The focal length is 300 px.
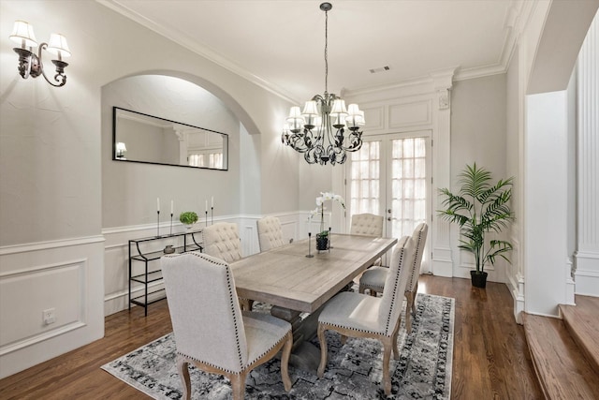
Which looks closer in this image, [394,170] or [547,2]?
[547,2]

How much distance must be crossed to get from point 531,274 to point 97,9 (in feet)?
15.5

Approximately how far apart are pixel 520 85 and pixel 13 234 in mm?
4741

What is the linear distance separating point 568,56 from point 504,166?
2.15 m

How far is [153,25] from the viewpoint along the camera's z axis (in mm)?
3146

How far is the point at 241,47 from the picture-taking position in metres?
3.79

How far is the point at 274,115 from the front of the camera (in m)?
5.21

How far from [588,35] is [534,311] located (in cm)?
276

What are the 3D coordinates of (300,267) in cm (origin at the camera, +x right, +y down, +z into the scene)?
(1, 54, 242)

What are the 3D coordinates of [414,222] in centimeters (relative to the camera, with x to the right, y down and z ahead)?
(188, 37, 493)

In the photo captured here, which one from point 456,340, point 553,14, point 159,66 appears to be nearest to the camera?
point 553,14

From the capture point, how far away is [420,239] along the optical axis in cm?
273

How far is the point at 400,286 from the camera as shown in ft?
6.44

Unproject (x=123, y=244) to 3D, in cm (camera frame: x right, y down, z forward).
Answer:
(-199, 50, 338)

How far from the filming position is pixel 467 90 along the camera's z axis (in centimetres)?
460

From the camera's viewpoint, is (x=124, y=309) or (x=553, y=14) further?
(x=124, y=309)

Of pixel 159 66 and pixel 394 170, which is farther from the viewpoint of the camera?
pixel 394 170

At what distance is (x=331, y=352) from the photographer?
2482mm

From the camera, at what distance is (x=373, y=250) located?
9.89ft

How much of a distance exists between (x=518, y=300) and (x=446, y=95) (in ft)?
10.1

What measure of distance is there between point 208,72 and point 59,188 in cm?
222

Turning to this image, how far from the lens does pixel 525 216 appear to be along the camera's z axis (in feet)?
9.61

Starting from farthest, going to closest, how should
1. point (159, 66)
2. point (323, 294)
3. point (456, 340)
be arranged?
point (159, 66) > point (456, 340) > point (323, 294)
